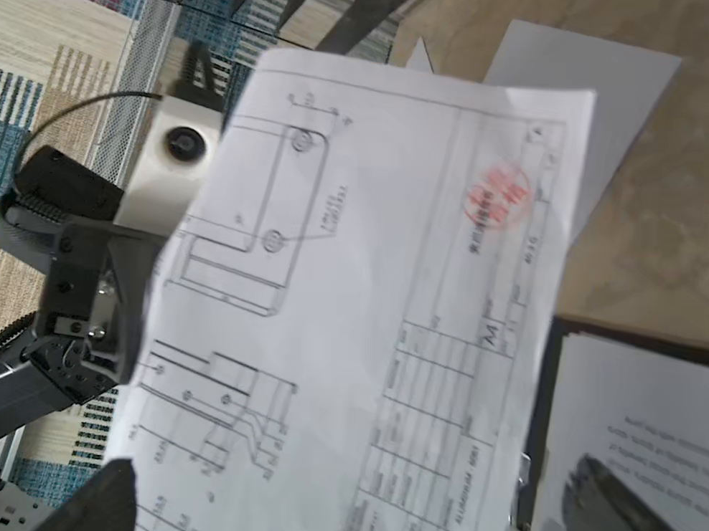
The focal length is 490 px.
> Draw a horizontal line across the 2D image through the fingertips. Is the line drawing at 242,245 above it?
yep
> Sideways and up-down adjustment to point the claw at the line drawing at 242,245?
left: 3.7 cm, up: 0.0 cm
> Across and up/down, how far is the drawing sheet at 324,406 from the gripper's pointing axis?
left: 0.7 cm, down: 3.4 cm
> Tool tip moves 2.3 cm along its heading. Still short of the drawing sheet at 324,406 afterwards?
yep
